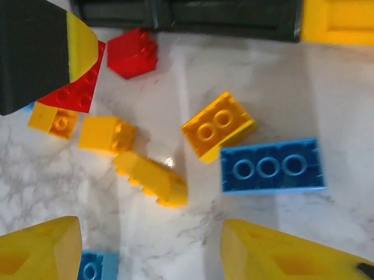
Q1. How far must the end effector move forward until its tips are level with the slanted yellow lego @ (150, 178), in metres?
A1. 0.121 metres

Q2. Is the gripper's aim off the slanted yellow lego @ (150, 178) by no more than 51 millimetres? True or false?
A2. false

